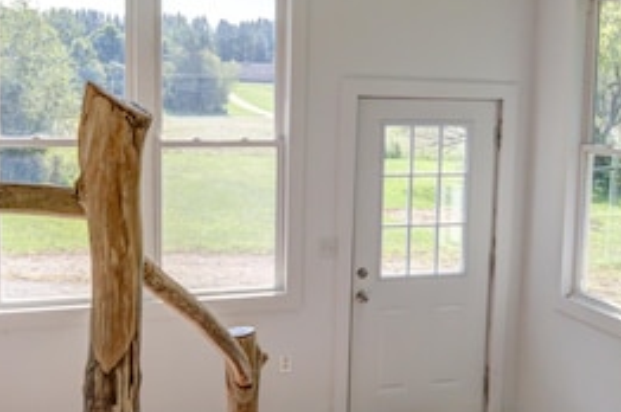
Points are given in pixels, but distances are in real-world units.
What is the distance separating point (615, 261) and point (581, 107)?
2.86ft

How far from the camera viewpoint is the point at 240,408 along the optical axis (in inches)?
92.8

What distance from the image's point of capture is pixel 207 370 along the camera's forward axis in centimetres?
437

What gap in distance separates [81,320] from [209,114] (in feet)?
4.15

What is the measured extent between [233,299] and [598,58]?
240 centimetres

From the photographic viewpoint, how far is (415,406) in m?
4.81

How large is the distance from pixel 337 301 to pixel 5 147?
196 cm

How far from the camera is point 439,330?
4808mm

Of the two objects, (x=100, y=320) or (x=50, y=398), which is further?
(x=50, y=398)

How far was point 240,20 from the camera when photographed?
14.2ft

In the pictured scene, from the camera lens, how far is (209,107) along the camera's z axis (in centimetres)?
432

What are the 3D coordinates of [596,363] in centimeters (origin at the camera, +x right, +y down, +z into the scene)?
(153, 84, 426)

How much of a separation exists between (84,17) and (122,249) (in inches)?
114

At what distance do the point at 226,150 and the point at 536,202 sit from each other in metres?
1.86

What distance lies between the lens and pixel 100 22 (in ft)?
13.5

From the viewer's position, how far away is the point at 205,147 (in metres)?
4.35

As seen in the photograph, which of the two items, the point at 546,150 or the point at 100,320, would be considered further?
the point at 546,150

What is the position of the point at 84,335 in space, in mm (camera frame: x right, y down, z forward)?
(-1171, 667, 4208)

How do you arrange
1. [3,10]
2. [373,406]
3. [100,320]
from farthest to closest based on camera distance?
[373,406] > [3,10] > [100,320]

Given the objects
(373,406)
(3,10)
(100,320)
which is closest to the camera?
(100,320)

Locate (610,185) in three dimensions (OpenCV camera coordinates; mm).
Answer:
(1618, -111, 4256)

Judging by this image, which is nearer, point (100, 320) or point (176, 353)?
point (100, 320)

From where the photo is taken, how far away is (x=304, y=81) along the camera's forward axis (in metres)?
4.35
